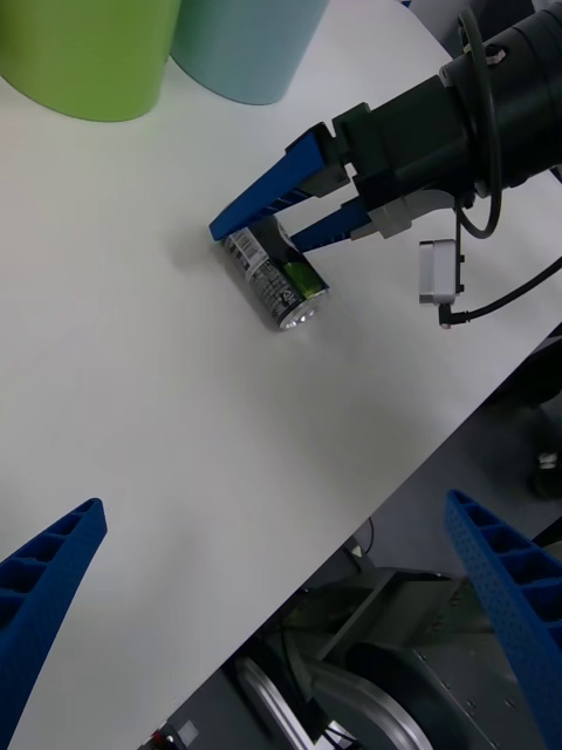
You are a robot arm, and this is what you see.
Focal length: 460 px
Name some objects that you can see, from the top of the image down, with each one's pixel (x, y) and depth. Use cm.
1. light blue bucket: [249, 52], 45.8 cm
2. green bucket: [93, 60], 36.2 cm

